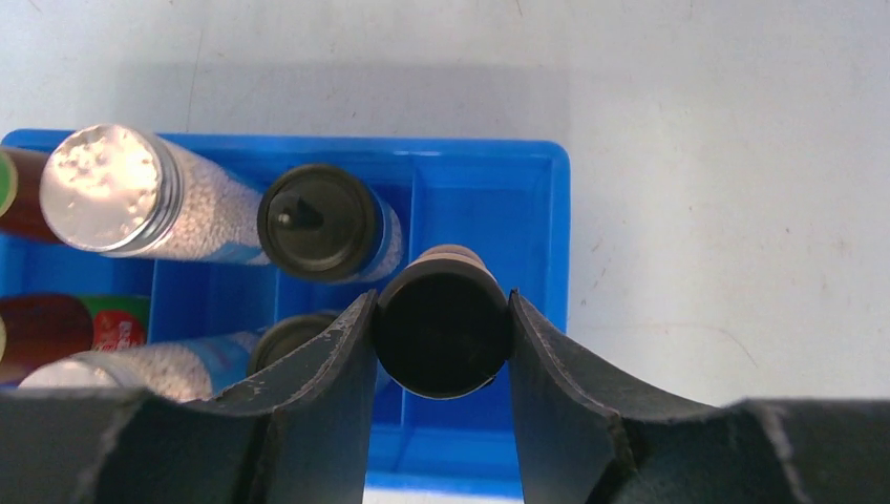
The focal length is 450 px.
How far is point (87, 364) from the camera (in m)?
0.191
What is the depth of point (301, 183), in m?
0.231
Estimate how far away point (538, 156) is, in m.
0.258
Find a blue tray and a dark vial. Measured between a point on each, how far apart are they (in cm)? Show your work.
Blue tray: pixel (473, 191), depth ≈ 33.7 cm
Dark vial: pixel (443, 343), depth ≈ 12.9 cm
Difference across the image ≈ 7.4 cm
Depth difference = 33.7 − 12.9 = 20.8 cm
Straight-line distance = √(difference across the image² + depth difference²) = √(7.4² + 20.8²) = 22.1 cm
